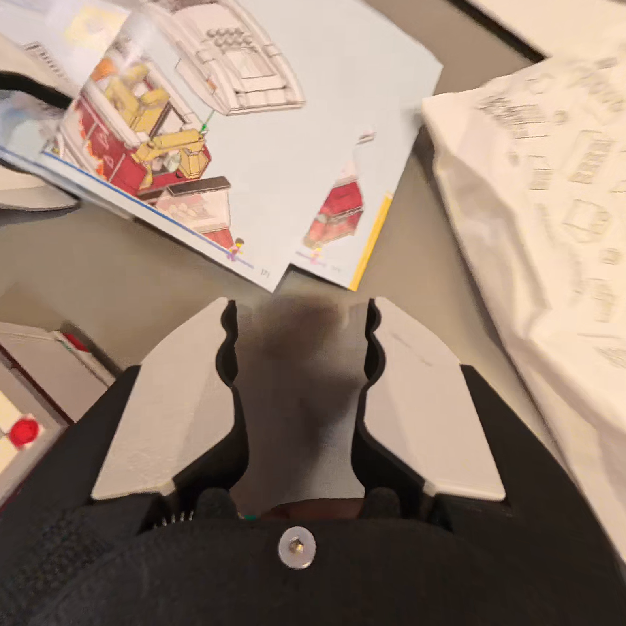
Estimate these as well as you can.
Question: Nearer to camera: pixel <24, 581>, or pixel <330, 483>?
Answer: pixel <24, 581>

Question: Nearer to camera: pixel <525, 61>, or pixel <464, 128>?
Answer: pixel <464, 128>

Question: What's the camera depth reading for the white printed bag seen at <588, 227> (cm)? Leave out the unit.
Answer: 15.4

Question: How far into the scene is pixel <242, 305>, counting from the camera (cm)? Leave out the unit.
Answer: 17.8

